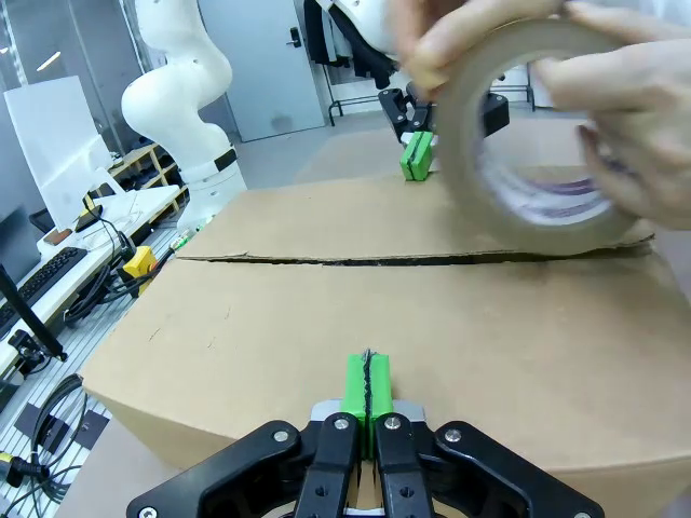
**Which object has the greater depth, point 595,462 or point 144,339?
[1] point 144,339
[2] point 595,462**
1

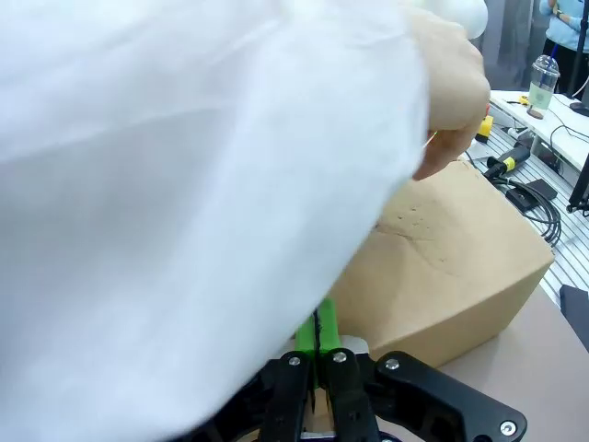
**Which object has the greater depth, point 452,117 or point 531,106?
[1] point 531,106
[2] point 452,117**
1

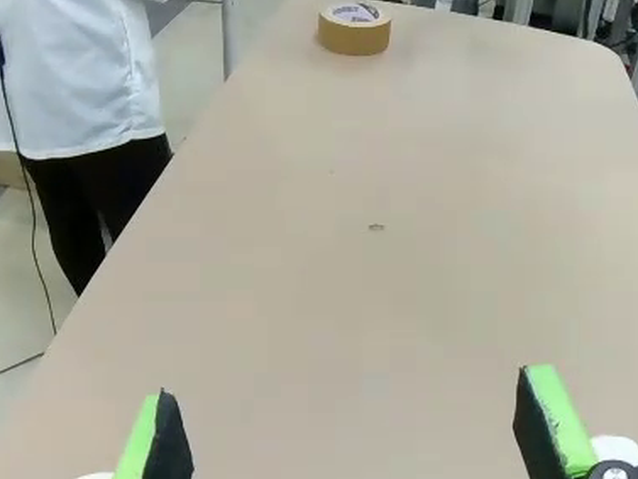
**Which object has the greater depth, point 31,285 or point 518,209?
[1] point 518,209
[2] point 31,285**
2

